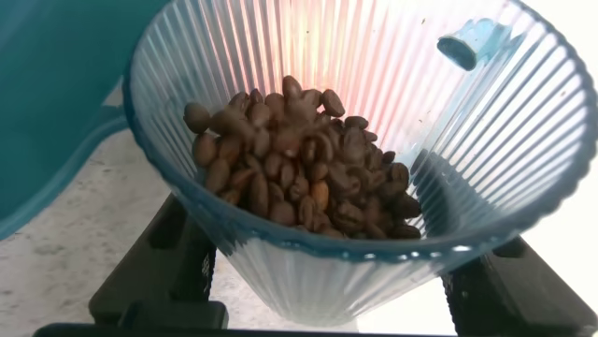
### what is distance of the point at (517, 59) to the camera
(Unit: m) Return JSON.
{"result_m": 0.10}

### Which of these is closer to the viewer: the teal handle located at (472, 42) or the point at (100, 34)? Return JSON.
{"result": "teal handle located at (472, 42)"}

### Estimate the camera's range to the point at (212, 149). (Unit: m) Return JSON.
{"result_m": 0.10}

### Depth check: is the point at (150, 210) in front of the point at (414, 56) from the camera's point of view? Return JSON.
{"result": false}

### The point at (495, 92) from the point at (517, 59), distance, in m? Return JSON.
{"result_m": 0.01}

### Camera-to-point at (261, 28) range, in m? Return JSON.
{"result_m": 0.11}

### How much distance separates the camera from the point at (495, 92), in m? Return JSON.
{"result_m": 0.10}

